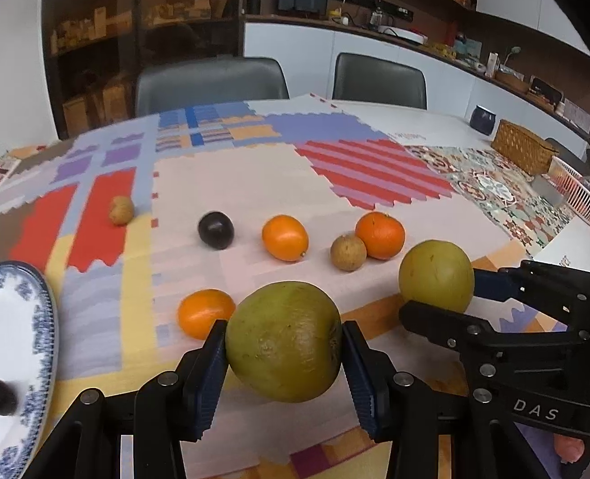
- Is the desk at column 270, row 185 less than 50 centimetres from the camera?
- Yes.
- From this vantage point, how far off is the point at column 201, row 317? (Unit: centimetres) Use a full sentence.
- In this image, the depth of the point at column 201, row 317 is roughly 14.1 centimetres.
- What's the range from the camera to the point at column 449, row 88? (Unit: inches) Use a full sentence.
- Looking through the camera, the point at column 449, row 88 is about 52.9 inches away.
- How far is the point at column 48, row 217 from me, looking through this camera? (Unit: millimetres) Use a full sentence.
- From where the picture was taken, the point at column 48, row 217 is about 225 millimetres away.
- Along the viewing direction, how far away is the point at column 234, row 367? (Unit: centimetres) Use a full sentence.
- From the viewpoint of this photo, the point at column 234, row 367 is 9.5 centimetres away.
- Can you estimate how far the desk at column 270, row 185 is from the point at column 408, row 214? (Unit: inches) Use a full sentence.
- A string stretched from the point at column 408, row 214 to the desk at column 270, row 185 would measure 6.0 inches.
